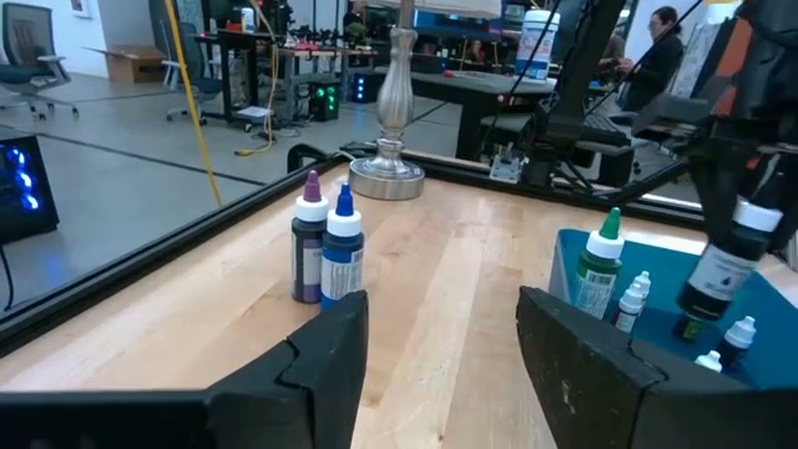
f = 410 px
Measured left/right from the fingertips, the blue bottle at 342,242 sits six centimetres left.
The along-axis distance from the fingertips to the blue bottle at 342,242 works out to twenty centimetres.
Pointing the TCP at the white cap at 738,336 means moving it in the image down.
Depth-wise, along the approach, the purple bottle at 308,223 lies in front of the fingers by twenty-two centimetres.
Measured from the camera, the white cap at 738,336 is thirty-three centimetres away.
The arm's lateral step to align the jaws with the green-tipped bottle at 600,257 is fifteen centimetres right.
